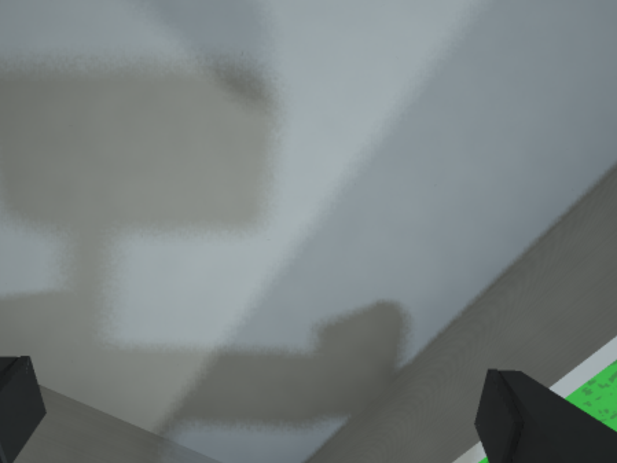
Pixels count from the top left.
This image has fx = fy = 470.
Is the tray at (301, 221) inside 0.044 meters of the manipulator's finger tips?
No.
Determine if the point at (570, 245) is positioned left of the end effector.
No.
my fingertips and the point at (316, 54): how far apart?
About 8.4 centimeters.
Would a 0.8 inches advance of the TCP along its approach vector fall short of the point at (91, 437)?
Yes.
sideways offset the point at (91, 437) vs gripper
Left: 7.3 centimeters.
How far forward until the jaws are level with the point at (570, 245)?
About 4.1 centimeters.
